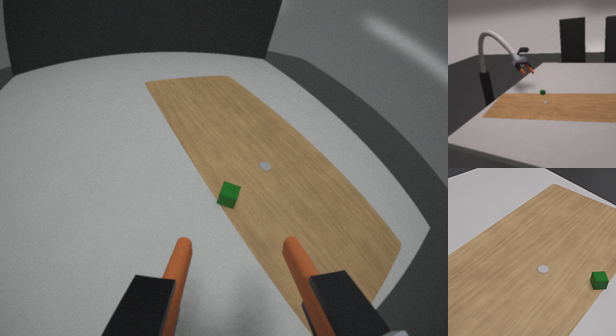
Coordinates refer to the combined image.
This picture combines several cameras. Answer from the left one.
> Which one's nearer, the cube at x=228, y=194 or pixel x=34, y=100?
The cube at x=228, y=194 is nearer the lens.
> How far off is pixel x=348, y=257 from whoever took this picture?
Estimated at 9.9 inches.
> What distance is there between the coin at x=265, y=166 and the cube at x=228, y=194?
Around 4.6 inches, point to point.
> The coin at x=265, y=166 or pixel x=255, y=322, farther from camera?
The coin at x=265, y=166 is farther.
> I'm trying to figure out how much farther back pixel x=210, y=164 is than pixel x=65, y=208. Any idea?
by 4.5 inches
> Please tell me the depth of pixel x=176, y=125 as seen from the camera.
It's 15.2 inches away.
